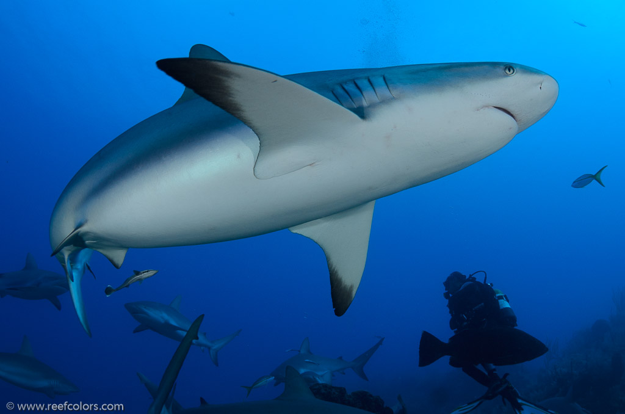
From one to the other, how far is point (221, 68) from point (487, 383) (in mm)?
5801

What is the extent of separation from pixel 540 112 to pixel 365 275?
225ft

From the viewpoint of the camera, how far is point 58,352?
42406 millimetres

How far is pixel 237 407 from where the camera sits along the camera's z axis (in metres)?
2.76

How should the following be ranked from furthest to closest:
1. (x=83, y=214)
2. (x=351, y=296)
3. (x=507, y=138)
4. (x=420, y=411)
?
(x=420, y=411) > (x=351, y=296) > (x=83, y=214) > (x=507, y=138)

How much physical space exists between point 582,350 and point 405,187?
20437mm

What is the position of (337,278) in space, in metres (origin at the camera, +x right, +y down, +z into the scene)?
(0.21, 0.61, 2.73)

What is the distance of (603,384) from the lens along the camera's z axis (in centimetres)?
929

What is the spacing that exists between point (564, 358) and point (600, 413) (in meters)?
7.44

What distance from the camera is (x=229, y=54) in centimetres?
3303

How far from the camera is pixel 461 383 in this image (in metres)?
16.4

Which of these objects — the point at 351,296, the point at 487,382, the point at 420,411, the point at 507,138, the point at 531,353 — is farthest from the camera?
the point at 420,411

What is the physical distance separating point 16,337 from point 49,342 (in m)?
3.75

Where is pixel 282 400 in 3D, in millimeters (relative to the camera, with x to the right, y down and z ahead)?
(-282, 1804, 2979)

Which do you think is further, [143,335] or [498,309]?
[143,335]

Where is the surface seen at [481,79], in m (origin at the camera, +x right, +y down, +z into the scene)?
(0.75, -0.57, 1.42)

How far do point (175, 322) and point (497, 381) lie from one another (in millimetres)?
5414

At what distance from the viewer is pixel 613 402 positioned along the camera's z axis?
27.9ft

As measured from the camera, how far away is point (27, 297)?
6.32 metres

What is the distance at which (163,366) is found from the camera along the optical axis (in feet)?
134

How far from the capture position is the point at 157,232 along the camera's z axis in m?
1.98

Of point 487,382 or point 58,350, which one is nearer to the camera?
point 487,382

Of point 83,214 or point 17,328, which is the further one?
point 17,328
